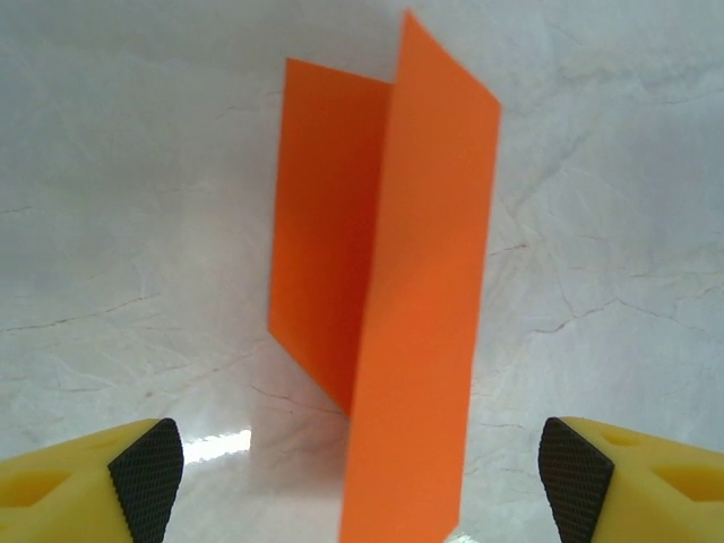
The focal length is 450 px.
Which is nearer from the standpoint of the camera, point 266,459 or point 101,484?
point 101,484

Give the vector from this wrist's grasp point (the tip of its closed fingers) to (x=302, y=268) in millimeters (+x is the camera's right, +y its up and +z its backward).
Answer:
(-20, 37, -72)

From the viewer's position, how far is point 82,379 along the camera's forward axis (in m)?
0.138

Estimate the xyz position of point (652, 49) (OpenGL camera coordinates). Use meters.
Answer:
(0.157, 0.119, -0.233)

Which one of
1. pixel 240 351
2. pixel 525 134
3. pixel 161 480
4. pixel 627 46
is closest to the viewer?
pixel 161 480

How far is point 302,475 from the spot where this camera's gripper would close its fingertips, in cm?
9.9

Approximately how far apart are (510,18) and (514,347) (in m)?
0.150

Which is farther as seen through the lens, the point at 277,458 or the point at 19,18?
the point at 277,458

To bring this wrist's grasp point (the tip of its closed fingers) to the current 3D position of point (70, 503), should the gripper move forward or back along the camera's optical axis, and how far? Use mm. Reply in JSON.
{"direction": "back", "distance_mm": 33}

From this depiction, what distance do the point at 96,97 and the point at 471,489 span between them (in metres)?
0.228

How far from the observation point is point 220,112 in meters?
0.144

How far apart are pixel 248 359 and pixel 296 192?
0.063 m

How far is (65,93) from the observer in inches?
4.94

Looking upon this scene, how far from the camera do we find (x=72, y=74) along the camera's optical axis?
126 millimetres

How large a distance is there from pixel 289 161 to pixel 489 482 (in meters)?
0.187

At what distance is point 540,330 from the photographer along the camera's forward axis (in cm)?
22.6

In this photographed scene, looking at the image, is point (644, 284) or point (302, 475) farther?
point (644, 284)

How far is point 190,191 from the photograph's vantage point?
144 millimetres

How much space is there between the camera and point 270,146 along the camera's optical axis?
15.3cm

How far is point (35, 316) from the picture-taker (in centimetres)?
13.0

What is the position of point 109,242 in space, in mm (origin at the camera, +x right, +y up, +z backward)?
(-76, 9, -136)

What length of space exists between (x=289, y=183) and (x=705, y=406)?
0.339 m

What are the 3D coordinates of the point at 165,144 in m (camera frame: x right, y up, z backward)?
(-0.060, 0.040, -0.139)

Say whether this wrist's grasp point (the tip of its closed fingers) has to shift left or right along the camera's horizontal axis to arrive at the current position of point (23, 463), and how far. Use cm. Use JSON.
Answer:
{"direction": "left", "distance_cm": 5.4}

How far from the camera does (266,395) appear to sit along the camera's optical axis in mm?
166

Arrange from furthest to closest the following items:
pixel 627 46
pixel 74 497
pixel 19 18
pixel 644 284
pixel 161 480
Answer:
pixel 644 284, pixel 627 46, pixel 19 18, pixel 161 480, pixel 74 497

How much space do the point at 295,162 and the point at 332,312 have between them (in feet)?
0.190
